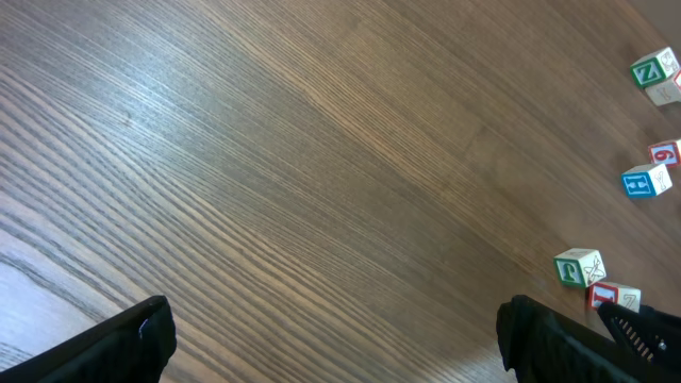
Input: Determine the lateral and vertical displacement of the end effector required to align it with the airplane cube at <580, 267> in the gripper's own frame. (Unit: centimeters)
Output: Move 24.0cm to the right and 14.7cm down.
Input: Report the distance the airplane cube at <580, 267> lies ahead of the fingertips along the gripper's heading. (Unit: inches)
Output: About 8.1in, forward only.
